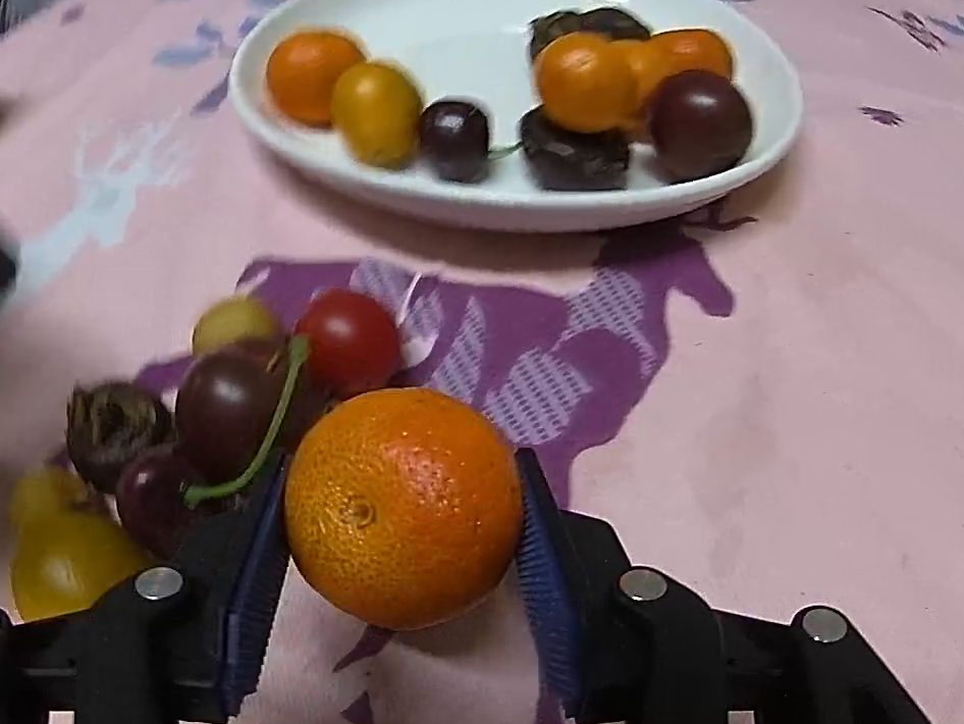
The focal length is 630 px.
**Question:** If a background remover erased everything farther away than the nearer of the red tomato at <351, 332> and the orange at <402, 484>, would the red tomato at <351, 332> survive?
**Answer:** no

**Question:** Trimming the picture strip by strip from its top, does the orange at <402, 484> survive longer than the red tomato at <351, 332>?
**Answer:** yes

